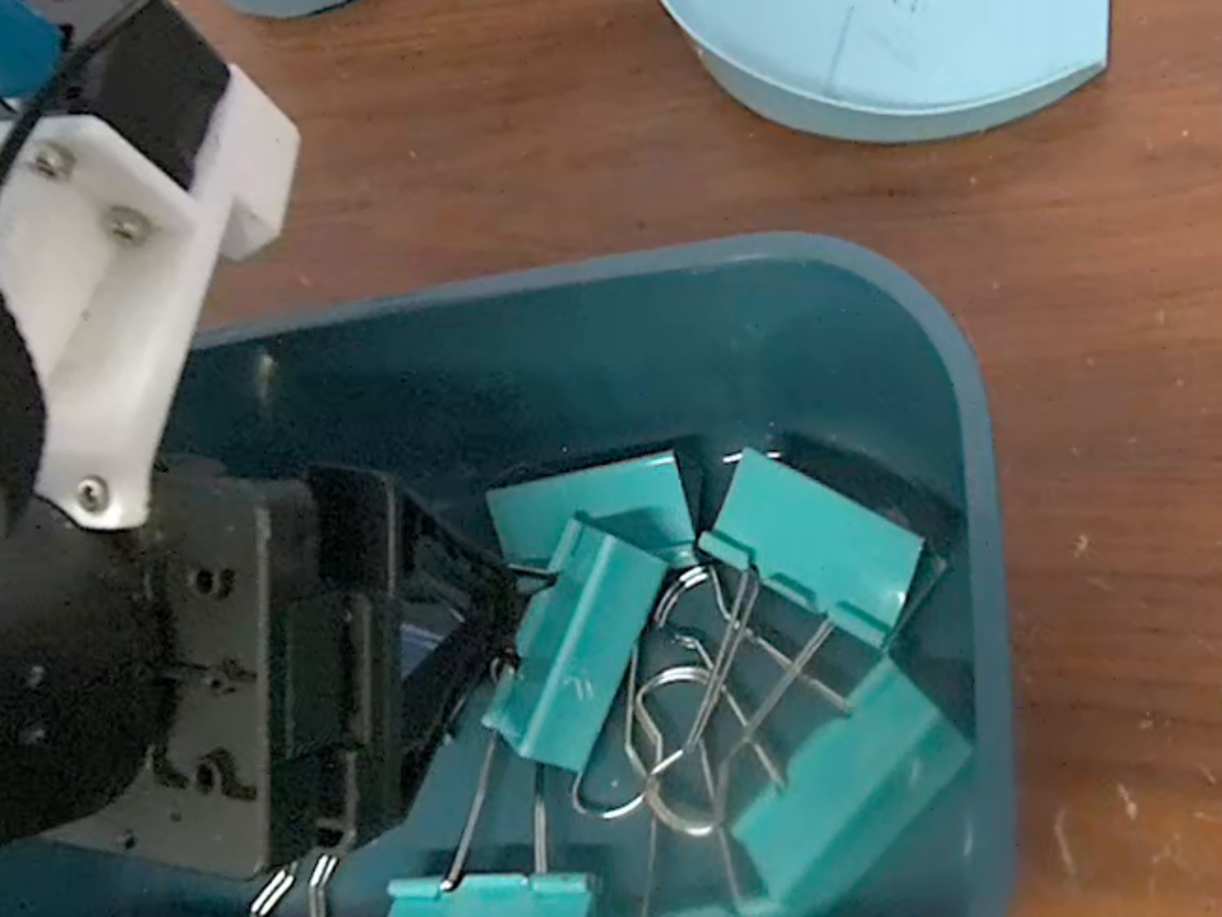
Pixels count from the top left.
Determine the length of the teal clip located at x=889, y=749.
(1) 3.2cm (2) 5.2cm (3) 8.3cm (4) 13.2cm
2
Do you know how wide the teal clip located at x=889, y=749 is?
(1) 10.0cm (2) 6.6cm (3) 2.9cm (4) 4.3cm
3
